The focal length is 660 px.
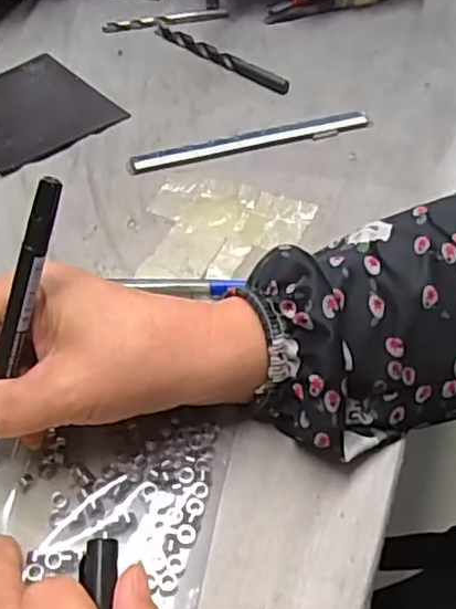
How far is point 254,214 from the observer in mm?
381

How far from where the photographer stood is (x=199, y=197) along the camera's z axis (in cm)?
39.1

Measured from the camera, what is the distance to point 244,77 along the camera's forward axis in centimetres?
47.0

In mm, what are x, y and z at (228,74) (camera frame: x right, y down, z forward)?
(-1, -166, 476)

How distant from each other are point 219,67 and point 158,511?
0.332 meters

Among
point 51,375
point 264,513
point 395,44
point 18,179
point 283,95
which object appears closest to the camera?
point 51,375

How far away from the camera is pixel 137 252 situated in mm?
361

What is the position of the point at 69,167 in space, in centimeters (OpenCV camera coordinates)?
(-10.0, -8.6, 40.5)

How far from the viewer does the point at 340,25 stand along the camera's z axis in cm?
52.3

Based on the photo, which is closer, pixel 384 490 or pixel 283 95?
pixel 384 490

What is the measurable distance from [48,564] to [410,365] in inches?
6.46

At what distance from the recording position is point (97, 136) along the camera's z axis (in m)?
0.423

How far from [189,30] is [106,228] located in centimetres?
22.2

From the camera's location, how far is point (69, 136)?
1.383ft

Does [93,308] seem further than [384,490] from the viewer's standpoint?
No

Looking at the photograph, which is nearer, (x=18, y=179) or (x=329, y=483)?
(x=329, y=483)

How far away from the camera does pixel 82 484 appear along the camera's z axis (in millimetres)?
272

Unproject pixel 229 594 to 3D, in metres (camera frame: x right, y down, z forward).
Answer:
(0.000, 0.109, 0.252)

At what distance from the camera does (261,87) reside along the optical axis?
462 millimetres

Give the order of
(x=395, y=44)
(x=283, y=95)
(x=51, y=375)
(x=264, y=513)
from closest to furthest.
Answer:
(x=51, y=375), (x=264, y=513), (x=283, y=95), (x=395, y=44)

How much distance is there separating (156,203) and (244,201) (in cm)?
5.2

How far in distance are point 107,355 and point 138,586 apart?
0.260 feet

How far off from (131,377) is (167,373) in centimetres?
1.4
